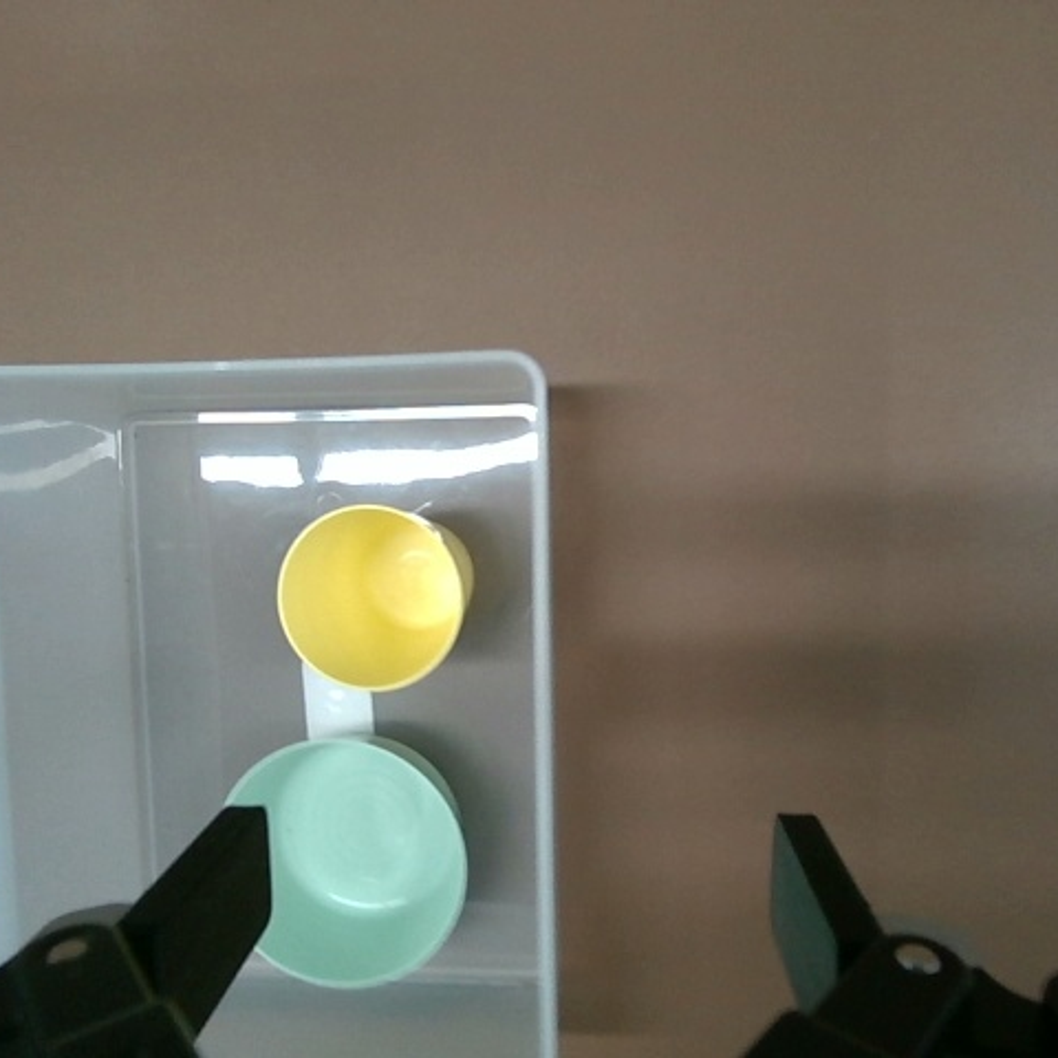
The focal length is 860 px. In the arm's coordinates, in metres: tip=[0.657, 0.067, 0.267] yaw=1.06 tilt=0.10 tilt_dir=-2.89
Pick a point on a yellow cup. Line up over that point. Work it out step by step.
Yellow cup: pixel (378, 578)
Going straight down, the gripper lands at: (594, 652)
Error right in the image: about -0.108 m
Error up in the image: about 0.039 m
Image right, in the arm's axes = (cos(yaw), sin(yaw)) = (cos(1.06), sin(1.06)) = (0.489, 0.872)
Image up, in the arm's axes = (-sin(yaw), cos(yaw)) = (-0.872, 0.489)
Move = error right * image right + error up * image up = -0.108 * (0.489, 0.872) + 0.039 * (-0.872, 0.489) = (-0.087, -0.075) m
New position = tip + move = (0.657, 0.067) + (-0.087, -0.075) = (0.570, -0.008) m
Length of the move = sqrt((-0.087)^2 + (-0.075)^2) = 0.115 m
Lined up before moving (within 0.02 m)? 0.115 >= 0.02, so no
